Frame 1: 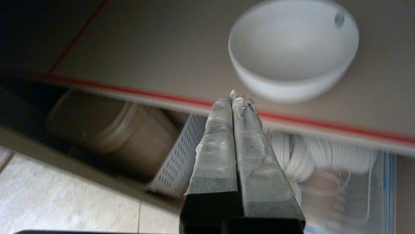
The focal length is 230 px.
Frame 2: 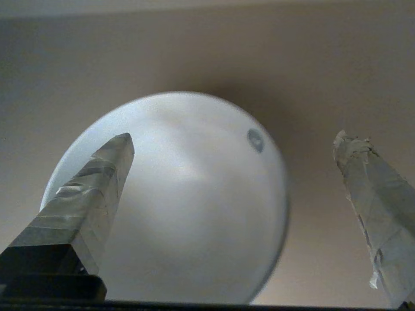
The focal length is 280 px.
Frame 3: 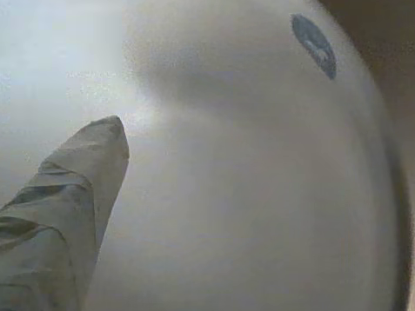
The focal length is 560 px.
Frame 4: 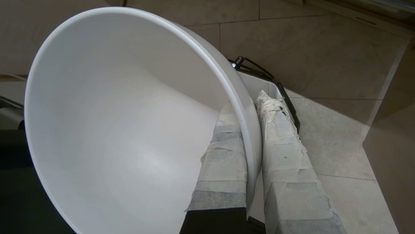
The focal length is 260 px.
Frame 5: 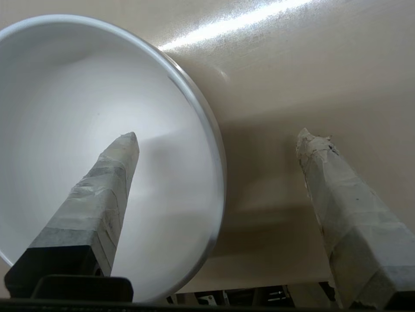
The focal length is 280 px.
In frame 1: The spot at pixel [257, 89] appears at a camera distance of 23.2 cm.
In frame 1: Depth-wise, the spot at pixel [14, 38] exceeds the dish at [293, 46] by 24.5 cm.
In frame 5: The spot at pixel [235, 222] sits 17.9 cm from the camera.
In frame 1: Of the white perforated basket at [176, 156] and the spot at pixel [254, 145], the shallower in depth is the spot at pixel [254, 145].
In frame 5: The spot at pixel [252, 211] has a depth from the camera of 17.9 cm.
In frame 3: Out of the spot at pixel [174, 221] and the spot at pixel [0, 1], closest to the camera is the spot at pixel [0, 1].
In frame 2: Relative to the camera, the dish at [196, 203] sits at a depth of 18.2 cm.
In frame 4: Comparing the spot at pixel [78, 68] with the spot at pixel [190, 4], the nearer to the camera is the spot at pixel [78, 68].
